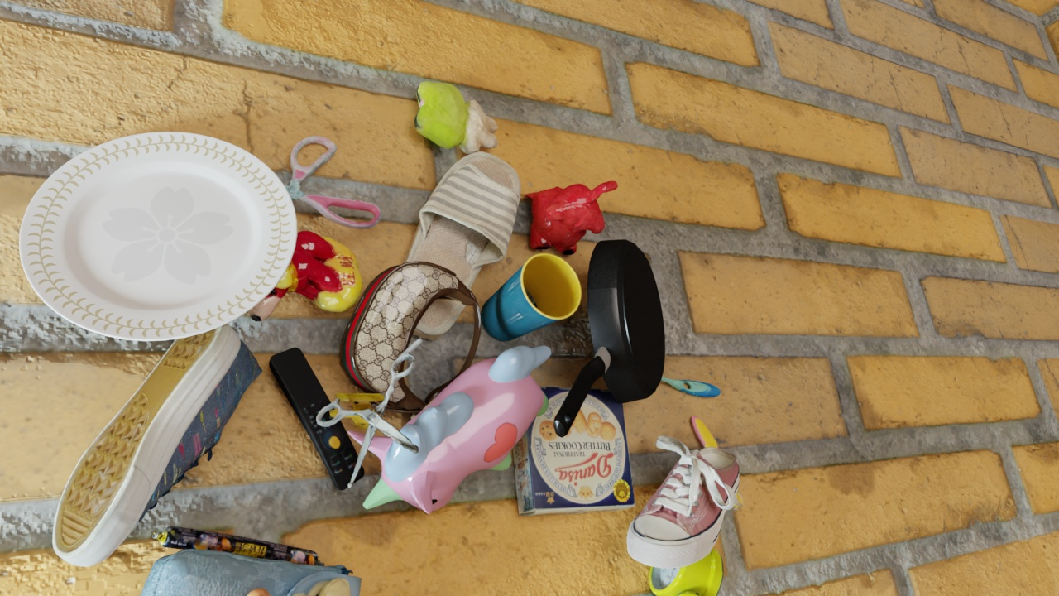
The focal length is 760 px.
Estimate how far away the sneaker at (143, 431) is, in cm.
67.9
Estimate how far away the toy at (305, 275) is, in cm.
79.6
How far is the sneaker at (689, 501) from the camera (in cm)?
90.5
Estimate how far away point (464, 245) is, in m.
0.887
